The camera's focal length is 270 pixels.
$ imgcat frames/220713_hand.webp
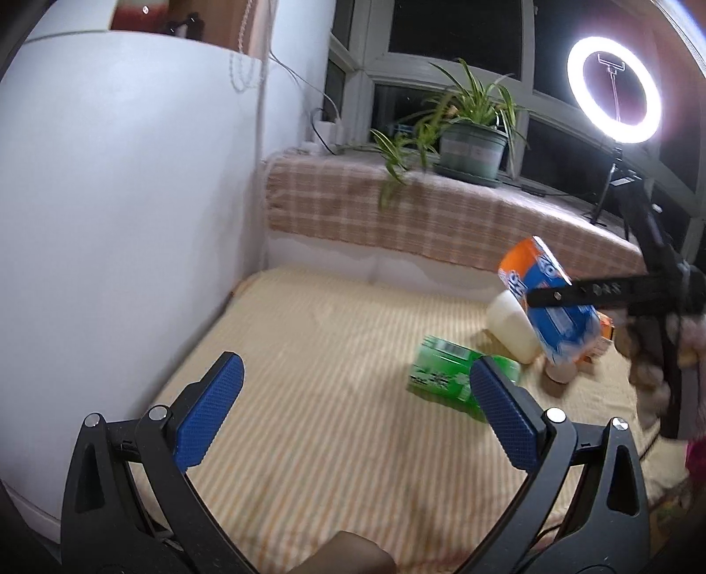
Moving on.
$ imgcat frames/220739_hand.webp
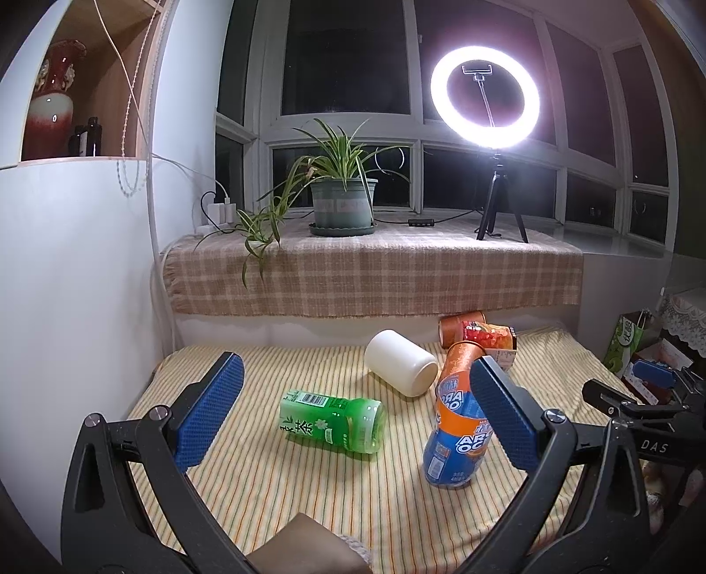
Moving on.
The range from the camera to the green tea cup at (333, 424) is 10.4 inches.
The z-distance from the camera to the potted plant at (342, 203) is 20.9 inches.
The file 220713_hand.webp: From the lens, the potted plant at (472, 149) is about 17.1 inches away.
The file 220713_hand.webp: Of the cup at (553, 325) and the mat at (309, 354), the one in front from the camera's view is the cup.
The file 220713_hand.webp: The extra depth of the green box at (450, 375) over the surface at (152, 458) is 8.3 inches.
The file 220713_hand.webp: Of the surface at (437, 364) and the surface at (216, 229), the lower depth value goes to the surface at (437, 364).
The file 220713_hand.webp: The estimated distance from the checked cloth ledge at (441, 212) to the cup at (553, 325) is 10.5 inches.
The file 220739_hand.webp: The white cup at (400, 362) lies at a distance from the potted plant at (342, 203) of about 12.9 inches.
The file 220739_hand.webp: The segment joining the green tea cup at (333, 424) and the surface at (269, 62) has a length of 54.4 inches.
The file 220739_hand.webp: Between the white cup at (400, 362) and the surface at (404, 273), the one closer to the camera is the white cup at (400, 362).
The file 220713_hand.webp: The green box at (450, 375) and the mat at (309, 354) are 6.6 inches apart.
